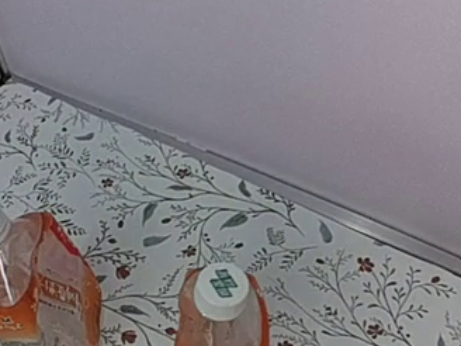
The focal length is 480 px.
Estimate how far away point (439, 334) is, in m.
0.43
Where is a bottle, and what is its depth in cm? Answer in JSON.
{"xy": [38, 289], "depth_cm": 33.9}
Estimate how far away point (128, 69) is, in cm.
57.9
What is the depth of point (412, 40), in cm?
35.4
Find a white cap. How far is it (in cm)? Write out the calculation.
Pixel: (222, 286)
Endpoints: (222, 263), (222, 319)
Apparent size = 319 − 263 = 56 px
True size ≈ 3.1 cm
Depth = focal length × true size / apparent size = 480 × 3.1 / 56 = 26.6 cm
